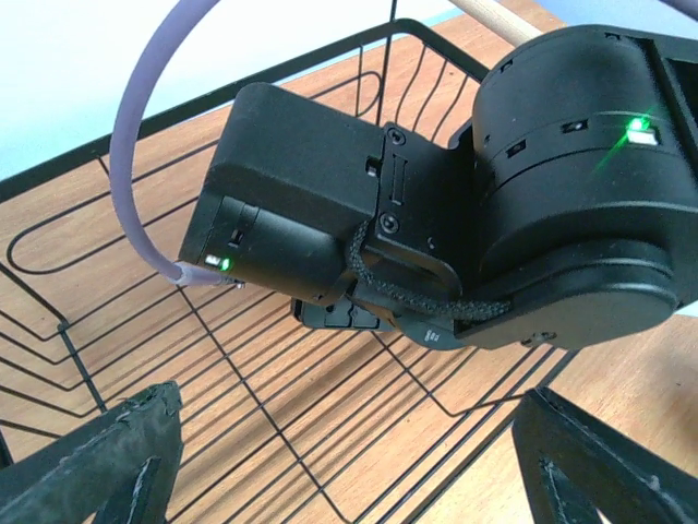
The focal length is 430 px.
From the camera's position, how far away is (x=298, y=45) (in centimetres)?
57.3

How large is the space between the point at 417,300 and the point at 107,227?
40.5cm

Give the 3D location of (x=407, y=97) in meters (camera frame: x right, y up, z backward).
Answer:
(0.085, 0.220, -0.582)

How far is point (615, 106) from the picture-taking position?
0.108 meters

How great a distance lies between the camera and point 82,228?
0.436 meters

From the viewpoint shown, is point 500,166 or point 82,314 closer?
point 500,166

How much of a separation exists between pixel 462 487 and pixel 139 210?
1.350 ft

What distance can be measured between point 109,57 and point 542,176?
18.83 inches

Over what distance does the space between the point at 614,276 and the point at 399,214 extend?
6.2cm

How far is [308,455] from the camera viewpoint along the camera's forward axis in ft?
1.151

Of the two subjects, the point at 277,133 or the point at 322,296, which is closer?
the point at 277,133

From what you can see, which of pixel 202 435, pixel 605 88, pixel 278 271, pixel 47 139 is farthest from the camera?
pixel 47 139

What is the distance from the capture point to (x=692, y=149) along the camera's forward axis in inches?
4.03

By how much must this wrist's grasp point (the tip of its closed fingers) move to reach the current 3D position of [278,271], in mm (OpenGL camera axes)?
(-24, 29, -53)

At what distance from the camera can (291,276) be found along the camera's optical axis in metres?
0.151

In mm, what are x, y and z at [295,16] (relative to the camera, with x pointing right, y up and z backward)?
(-64, 304, -534)

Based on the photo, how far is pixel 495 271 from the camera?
0.122 m

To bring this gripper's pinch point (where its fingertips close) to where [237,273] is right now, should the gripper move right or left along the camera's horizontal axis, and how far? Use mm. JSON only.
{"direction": "left", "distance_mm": 39}

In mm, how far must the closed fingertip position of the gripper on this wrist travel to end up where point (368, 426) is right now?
293

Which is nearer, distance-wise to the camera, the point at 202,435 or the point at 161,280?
the point at 202,435

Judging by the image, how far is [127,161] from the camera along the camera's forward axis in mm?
138

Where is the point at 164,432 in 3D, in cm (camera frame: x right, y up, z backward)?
(-3.7, -3.5, -8.6)

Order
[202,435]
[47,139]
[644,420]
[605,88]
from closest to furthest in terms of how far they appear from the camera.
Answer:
[605,88], [202,435], [644,420], [47,139]

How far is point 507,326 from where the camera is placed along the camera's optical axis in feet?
0.399

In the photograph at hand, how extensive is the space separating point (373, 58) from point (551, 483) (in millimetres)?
633

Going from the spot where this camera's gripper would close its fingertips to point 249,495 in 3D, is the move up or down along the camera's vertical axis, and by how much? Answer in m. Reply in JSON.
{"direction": "down", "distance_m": 0.151}

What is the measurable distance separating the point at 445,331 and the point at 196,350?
281 millimetres
